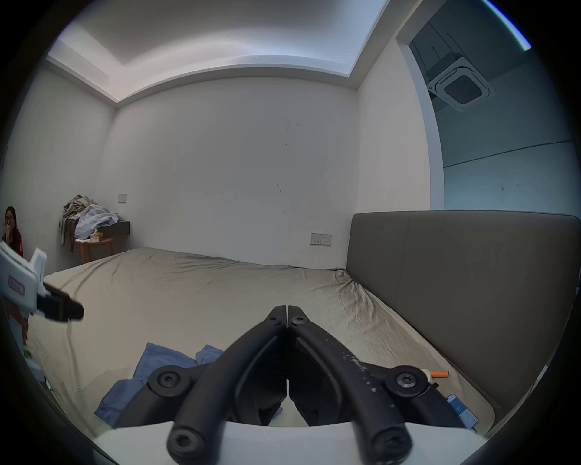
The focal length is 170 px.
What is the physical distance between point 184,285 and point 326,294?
78.8 centimetres

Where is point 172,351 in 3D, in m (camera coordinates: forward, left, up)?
(0.340, 0.339, -0.340)

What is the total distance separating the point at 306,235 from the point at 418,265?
93.4cm

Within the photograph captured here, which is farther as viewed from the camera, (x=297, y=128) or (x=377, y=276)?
(x=297, y=128)

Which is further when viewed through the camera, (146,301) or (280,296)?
(280,296)

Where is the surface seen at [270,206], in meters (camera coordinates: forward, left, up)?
(1.374, 0.164, 0.220)

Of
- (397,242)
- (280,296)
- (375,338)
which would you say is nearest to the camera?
(375,338)

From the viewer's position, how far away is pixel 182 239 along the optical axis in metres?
1.358

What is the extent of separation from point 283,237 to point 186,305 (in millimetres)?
922

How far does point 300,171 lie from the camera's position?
1.361 meters

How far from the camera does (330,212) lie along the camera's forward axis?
1396mm

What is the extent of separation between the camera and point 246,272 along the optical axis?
115.2cm

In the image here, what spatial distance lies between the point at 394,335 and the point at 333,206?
3.542 feet

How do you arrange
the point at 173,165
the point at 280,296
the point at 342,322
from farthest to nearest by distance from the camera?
1. the point at 173,165
2. the point at 280,296
3. the point at 342,322

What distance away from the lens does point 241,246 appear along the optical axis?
54.65 inches

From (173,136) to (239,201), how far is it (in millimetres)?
1019

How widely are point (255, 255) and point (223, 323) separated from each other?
0.865 meters

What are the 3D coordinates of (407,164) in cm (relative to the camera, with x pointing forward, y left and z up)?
(73.9, -62.8, 37.1)

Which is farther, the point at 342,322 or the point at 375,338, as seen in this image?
the point at 342,322

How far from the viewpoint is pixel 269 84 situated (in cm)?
127.1

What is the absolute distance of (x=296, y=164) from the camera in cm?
135.4

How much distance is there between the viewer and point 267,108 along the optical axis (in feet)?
4.254

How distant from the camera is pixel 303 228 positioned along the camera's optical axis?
55.09 inches
